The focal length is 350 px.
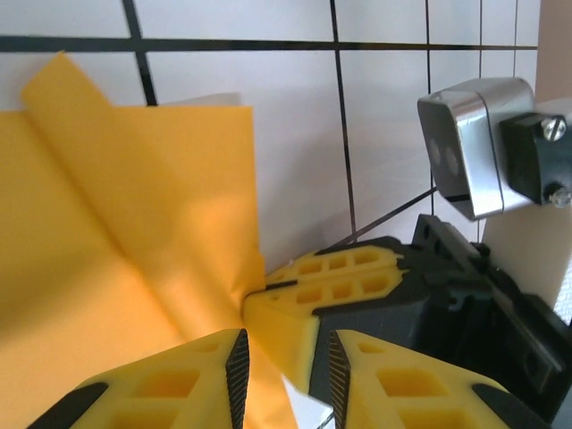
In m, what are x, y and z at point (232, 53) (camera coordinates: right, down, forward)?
(-0.019, -0.062, 0.133)

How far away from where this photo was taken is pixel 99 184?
104 mm

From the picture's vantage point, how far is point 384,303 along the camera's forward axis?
117 mm

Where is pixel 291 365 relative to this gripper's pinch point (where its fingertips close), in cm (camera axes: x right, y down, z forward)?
(0.1, 2.0, 3.5)

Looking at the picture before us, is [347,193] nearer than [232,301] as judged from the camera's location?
No

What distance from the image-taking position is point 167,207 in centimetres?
12.0

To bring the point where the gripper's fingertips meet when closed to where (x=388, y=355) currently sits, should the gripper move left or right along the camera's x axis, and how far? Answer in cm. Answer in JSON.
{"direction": "right", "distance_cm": 2.1}

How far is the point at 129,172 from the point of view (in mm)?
110

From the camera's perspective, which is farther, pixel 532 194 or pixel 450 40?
pixel 450 40

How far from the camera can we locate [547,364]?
9.6 centimetres

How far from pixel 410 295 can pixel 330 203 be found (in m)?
0.076

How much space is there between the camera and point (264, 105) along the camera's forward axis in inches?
5.74

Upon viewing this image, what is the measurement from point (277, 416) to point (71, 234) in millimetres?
125

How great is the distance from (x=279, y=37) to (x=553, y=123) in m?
0.105

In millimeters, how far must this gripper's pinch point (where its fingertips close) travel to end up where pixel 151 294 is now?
55

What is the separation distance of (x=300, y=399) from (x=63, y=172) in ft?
0.510

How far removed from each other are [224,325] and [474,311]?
0.092 m

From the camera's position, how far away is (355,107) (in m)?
0.188

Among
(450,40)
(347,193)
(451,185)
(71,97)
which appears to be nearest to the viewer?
(71,97)

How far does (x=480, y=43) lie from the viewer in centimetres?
29.9

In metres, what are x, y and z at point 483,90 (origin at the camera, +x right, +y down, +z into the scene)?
(0.059, -0.037, 0.104)

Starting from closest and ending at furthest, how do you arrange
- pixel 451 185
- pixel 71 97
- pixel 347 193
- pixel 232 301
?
pixel 71 97 < pixel 451 185 < pixel 232 301 < pixel 347 193

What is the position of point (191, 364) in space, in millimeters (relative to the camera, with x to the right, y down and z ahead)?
(-19, 30, 71)

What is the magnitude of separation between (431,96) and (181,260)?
106 mm

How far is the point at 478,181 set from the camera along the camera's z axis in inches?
4.35

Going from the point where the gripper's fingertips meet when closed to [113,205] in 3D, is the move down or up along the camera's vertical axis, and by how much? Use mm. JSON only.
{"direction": "up", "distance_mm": 38}
